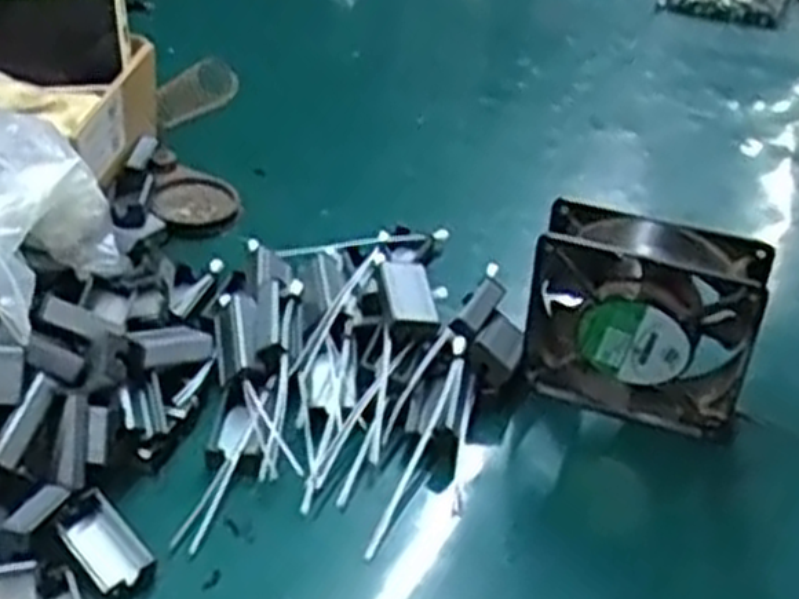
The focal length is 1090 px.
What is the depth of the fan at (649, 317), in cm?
60.6
